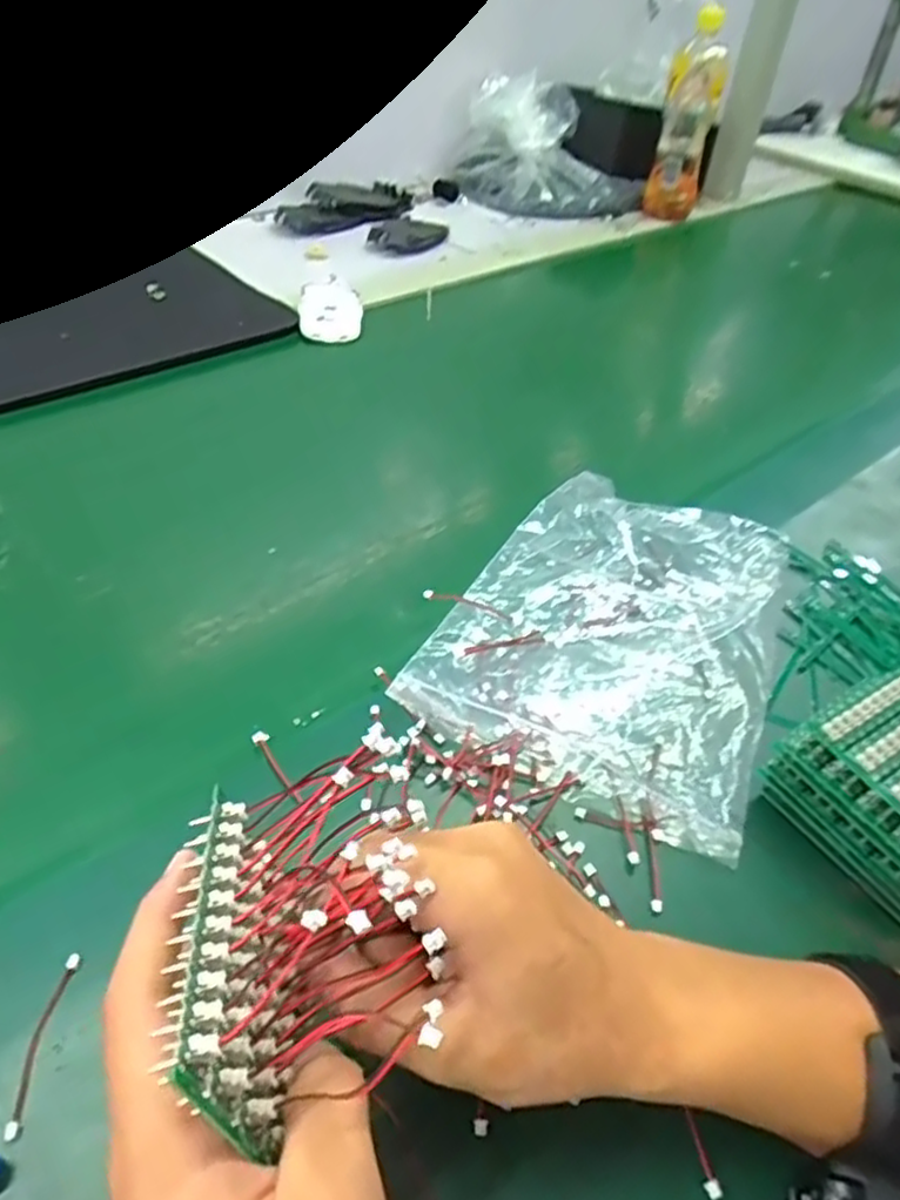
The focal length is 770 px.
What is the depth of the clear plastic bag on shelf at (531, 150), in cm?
100.1
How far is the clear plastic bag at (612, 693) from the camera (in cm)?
43.8
